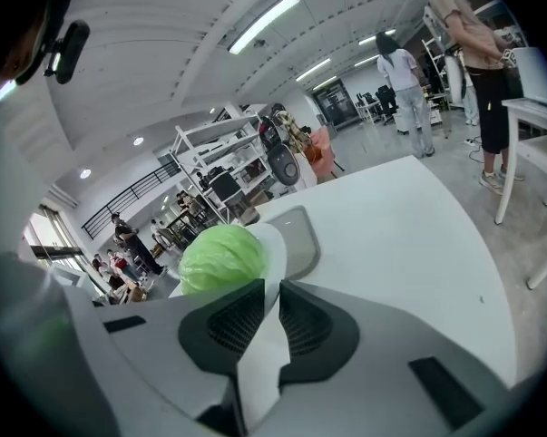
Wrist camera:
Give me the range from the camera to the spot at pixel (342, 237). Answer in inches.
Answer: 9.6 inches
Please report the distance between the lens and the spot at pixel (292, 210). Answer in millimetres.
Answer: 430 millimetres
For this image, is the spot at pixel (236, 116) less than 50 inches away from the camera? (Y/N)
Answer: N
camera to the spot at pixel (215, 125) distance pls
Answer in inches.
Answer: 74.4 inches
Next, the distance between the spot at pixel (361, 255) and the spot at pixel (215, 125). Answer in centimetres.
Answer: 258.1 centimetres
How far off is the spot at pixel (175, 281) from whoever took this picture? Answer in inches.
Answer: 77.0 inches
